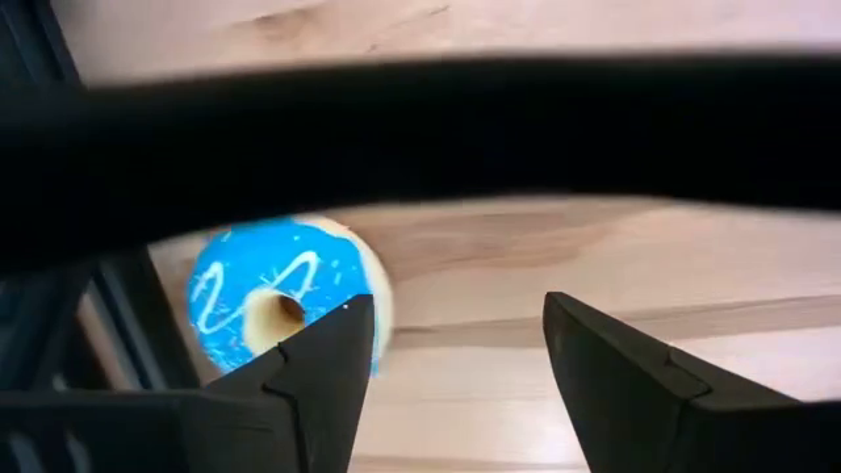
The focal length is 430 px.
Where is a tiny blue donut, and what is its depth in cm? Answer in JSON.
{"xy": [298, 258], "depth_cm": 16.7}
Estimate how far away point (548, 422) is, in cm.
20.6
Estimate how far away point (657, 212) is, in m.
0.16
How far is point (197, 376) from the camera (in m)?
0.23
